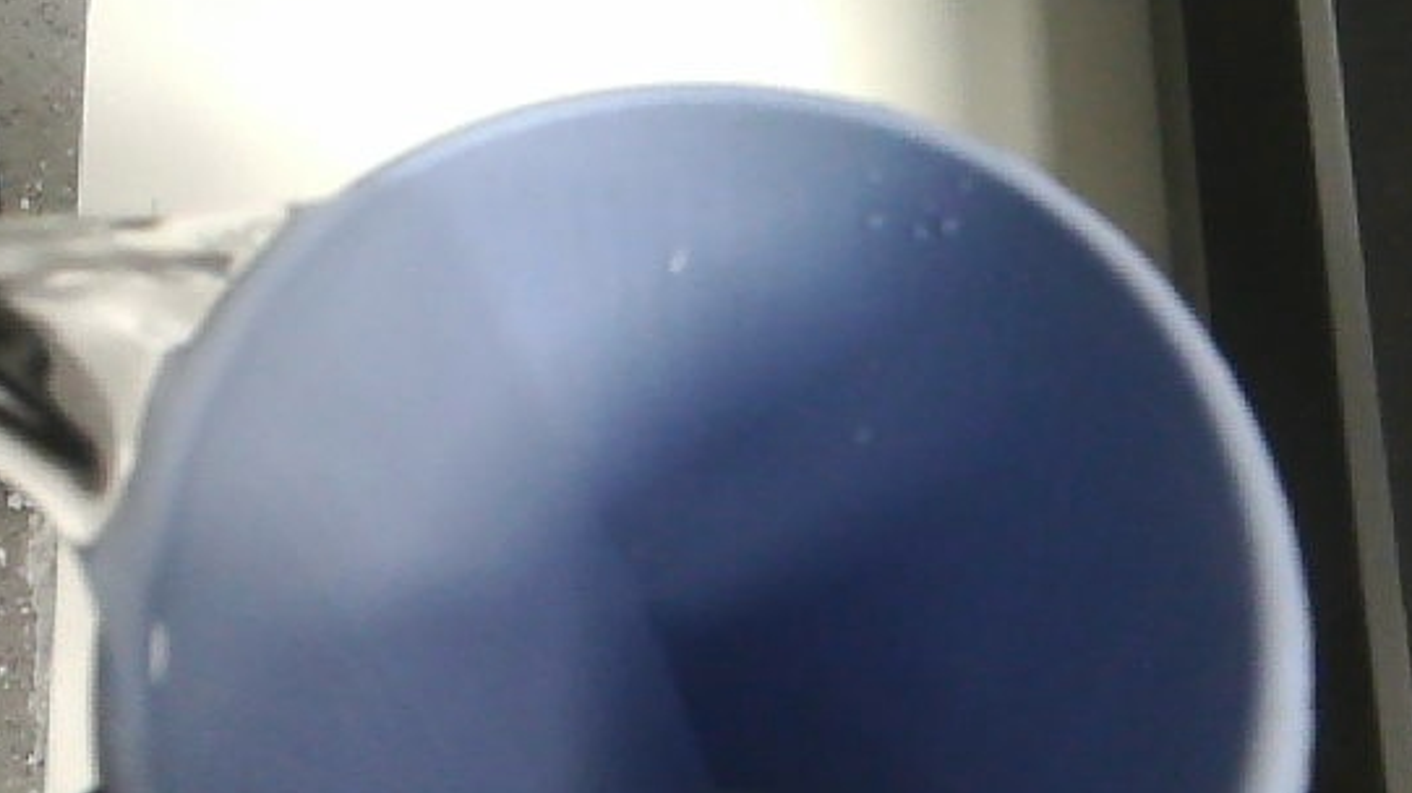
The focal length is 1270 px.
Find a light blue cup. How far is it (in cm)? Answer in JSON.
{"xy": [690, 564], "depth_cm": 12.5}
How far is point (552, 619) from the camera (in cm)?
11.4
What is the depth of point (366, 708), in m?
0.089
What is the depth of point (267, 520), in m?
0.082
